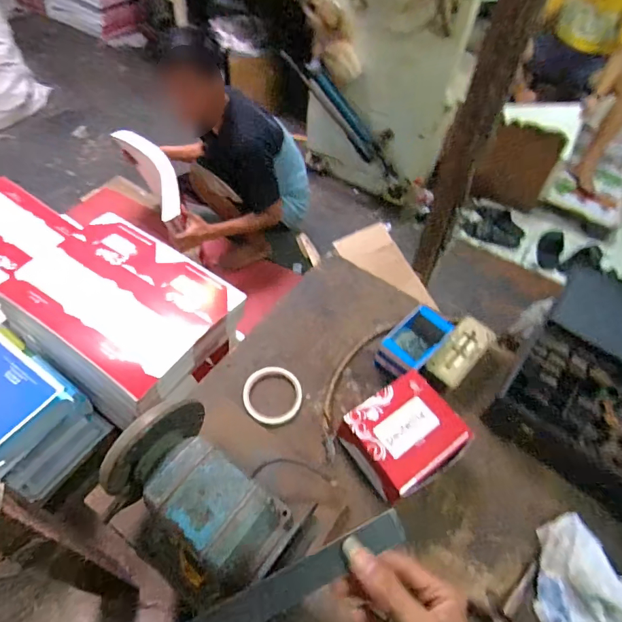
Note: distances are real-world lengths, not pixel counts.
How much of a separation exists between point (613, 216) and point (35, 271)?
260.6 centimetres

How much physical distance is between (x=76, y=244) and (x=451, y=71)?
151.6 centimetres

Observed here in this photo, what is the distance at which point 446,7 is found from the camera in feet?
5.077

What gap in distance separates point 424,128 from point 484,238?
68.5 centimetres

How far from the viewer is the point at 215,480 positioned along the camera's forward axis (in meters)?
0.464

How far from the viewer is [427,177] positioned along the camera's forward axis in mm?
2067

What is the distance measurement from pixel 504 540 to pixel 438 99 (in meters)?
1.706

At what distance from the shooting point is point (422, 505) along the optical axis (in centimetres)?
62.7

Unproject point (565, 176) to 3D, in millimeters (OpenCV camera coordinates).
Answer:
(1328, -706, 2312)

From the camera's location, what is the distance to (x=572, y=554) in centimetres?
58.2

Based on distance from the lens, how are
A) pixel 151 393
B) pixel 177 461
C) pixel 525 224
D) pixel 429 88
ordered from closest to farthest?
pixel 177 461, pixel 151 393, pixel 429 88, pixel 525 224

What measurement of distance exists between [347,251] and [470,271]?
44.24 inches

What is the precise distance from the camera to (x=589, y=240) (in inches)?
88.92

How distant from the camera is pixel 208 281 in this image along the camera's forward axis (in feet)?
4.097

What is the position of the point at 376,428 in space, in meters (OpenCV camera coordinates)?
(0.090, 0.163, 0.620)

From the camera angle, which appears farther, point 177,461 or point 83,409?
point 83,409

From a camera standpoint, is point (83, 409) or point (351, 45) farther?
point (351, 45)

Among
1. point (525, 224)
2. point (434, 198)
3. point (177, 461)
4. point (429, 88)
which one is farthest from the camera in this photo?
point (525, 224)

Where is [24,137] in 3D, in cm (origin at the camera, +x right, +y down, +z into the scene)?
(-154.7, -93.6, 228.4)

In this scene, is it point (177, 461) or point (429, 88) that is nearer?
point (177, 461)

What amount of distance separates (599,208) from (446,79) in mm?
1204

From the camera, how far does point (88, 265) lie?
4.008 ft

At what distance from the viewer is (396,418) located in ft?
2.076
